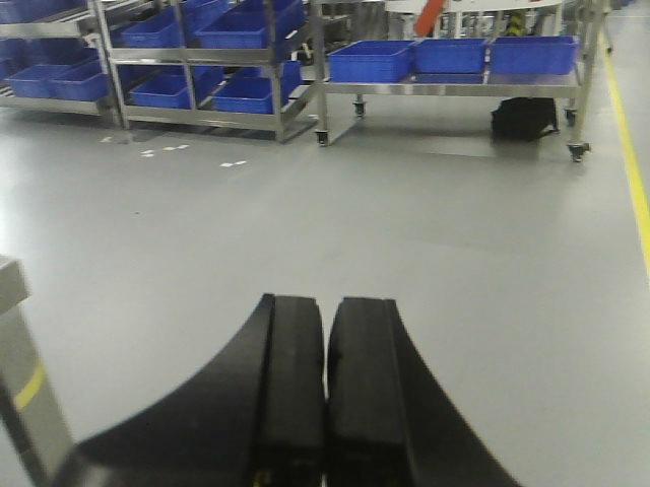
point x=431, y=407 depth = 0.08 meters.
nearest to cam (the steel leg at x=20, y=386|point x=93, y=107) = The steel leg at x=20, y=386.
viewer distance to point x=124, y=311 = 1.64 meters.
